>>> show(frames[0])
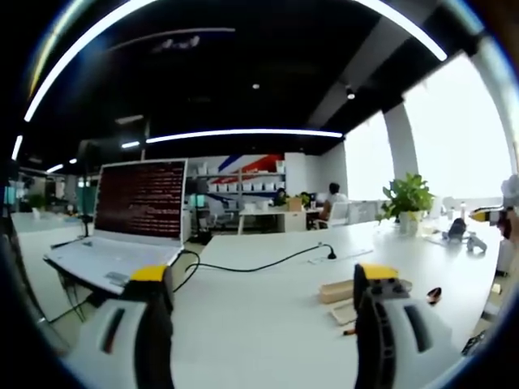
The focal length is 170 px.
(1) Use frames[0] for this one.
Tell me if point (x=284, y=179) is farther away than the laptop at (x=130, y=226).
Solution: yes
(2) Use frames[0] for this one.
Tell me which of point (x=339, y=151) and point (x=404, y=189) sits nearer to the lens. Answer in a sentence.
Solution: Checking point (x=339, y=151) against point (x=404, y=189), the one with less depth is point (x=404, y=189).
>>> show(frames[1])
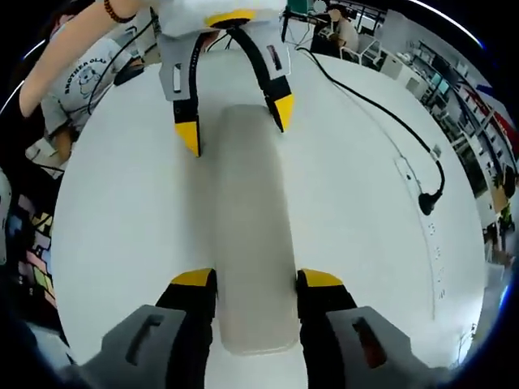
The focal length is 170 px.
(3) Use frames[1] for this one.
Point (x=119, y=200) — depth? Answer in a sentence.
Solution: Point (x=119, y=200) has a depth from the camera of 0.15 m.
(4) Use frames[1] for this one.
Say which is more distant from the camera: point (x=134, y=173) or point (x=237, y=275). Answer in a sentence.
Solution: Of point (x=134, y=173) and point (x=237, y=275), the one sitting further away is point (x=134, y=173).
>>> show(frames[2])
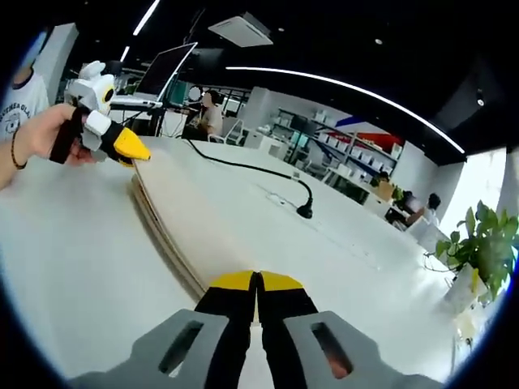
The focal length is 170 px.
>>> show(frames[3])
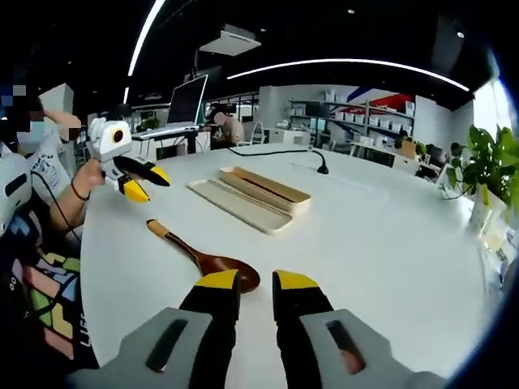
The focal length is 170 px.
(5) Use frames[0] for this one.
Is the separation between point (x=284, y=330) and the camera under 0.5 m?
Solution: yes
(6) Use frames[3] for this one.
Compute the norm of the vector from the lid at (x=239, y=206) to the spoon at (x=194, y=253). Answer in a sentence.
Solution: The direct distance between the lid at (x=239, y=206) and the spoon at (x=194, y=253) works out to 0.13 m.
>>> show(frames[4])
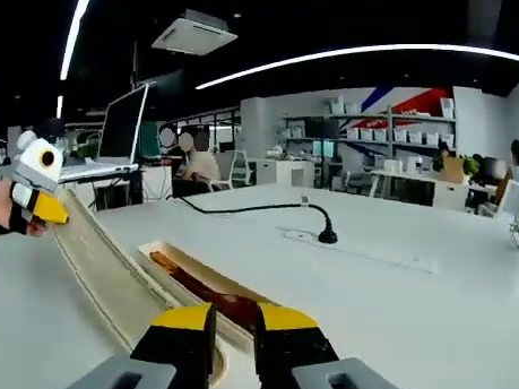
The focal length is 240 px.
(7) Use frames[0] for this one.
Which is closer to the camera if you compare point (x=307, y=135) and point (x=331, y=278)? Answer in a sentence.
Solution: Checking point (x=307, y=135) against point (x=331, y=278), the one with less depth is point (x=331, y=278).
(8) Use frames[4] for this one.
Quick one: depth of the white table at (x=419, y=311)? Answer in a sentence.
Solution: The z-distance from the camera to the white table at (x=419, y=311) is 0.20 m.
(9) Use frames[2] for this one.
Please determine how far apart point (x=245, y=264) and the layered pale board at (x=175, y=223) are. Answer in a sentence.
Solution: From point (x=245, y=264) to the layered pale board at (x=175, y=223) it is 0.07 m.
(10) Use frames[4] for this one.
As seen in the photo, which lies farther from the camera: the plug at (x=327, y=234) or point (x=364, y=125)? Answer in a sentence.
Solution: Comparing the plug at (x=327, y=234) with point (x=364, y=125), the object at greater depth is point (x=364, y=125).
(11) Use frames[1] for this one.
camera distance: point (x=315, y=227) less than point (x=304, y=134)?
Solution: yes
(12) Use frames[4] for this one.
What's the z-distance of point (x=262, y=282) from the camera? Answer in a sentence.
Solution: The camera is separated from point (x=262, y=282) by 0.28 m.
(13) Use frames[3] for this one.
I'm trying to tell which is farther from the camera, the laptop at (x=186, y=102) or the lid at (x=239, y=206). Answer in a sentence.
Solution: Looking at the laptop at (x=186, y=102) and the lid at (x=239, y=206), the one further back is the laptop.
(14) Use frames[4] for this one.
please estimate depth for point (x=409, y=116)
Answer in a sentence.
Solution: Point (x=409, y=116) has a depth from the camera of 3.77 m.
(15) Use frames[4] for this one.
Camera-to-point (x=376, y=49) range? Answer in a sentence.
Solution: The depth of point (x=376, y=49) is 2.76 m.
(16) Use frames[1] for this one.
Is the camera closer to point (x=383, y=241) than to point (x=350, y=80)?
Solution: yes
